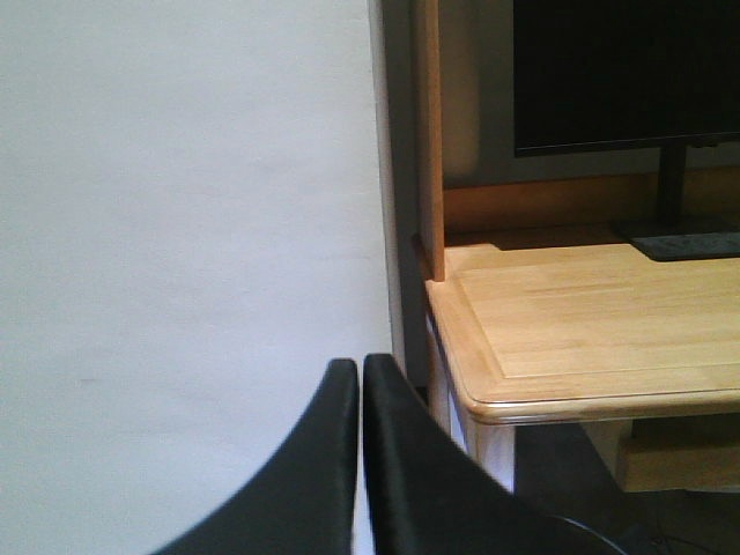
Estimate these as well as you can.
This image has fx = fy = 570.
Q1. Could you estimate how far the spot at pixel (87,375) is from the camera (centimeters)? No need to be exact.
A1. 86

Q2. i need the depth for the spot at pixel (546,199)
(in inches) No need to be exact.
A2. 39

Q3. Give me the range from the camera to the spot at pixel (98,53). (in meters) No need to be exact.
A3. 0.71

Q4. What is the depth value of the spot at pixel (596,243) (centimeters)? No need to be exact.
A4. 89

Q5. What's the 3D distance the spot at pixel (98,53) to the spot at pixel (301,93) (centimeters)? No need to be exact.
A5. 25

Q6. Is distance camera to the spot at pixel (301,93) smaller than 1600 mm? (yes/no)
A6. yes

